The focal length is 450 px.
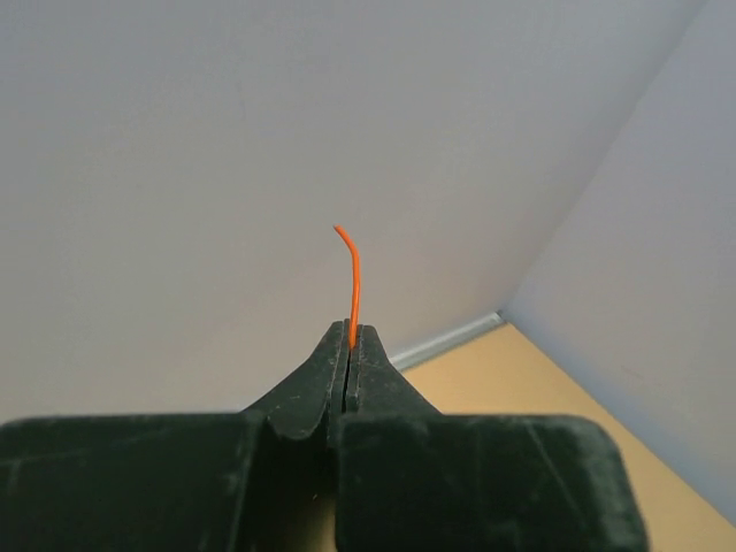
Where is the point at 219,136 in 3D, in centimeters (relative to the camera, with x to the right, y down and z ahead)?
(-11.3, -10.8, 33.2)

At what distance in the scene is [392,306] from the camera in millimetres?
679

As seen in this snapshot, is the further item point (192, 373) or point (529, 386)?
point (529, 386)

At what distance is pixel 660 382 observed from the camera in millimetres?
795

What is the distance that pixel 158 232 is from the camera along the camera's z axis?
355 mm

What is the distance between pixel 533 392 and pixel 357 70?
26.71 inches

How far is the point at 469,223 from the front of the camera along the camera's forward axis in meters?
0.653

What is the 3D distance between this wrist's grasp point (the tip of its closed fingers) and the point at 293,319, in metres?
0.411

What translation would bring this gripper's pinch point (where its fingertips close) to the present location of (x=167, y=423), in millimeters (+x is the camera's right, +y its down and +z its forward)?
(-10, -5, -115)

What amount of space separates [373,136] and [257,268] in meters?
0.172

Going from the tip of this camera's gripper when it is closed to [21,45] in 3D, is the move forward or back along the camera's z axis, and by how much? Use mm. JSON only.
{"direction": "forward", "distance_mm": 83}

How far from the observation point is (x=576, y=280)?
0.878 meters

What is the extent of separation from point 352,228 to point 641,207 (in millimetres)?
557

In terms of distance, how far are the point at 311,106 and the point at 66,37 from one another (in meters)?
0.169

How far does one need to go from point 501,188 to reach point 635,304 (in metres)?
0.377

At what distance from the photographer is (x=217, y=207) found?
373mm

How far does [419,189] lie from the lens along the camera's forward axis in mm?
524

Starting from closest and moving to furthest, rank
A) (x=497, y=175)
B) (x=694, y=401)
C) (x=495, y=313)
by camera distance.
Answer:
(x=497, y=175)
(x=694, y=401)
(x=495, y=313)

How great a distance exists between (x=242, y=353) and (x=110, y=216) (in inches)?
9.88

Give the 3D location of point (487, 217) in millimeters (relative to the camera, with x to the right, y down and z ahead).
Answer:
(173, -96, 672)

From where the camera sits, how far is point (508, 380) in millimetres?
839

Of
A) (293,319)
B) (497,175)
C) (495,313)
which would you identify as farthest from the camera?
(495,313)

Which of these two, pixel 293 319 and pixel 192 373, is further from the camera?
pixel 293 319

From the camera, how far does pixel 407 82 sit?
406 millimetres

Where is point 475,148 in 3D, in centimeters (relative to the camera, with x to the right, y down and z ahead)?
(12.5, -16.0, 53.7)

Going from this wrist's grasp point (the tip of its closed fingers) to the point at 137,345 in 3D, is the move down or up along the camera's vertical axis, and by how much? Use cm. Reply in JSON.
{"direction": "down", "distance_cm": 4.4}

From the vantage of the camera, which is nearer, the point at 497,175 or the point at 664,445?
the point at 497,175
